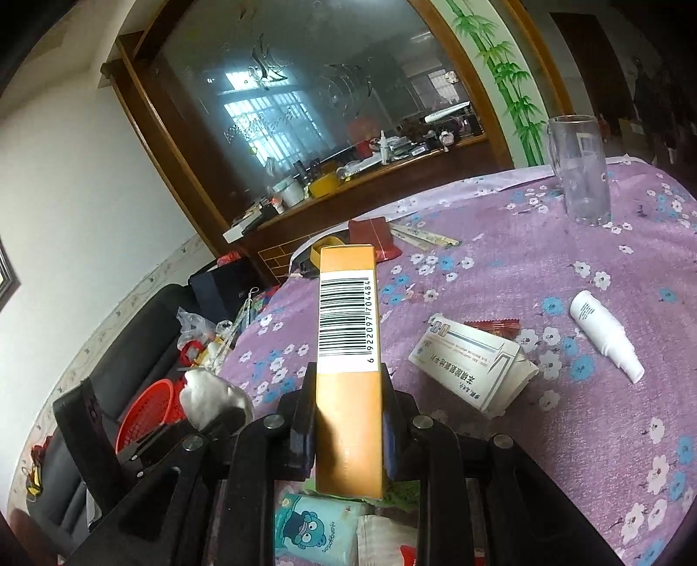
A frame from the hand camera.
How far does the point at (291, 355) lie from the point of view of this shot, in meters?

about 0.363 meters

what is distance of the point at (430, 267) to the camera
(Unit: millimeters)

about 362 millimeters

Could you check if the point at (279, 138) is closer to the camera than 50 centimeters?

no

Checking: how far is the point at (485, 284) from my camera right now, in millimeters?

about 282 millimeters

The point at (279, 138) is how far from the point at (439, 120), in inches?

about 25.9 inches

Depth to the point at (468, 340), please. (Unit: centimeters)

about 19.2 centimeters

